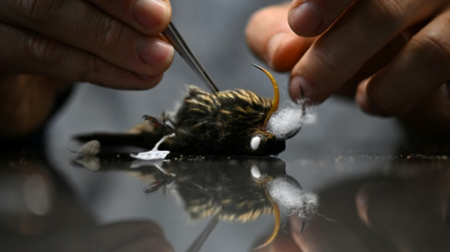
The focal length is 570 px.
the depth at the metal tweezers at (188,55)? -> 24.4 cm or so.
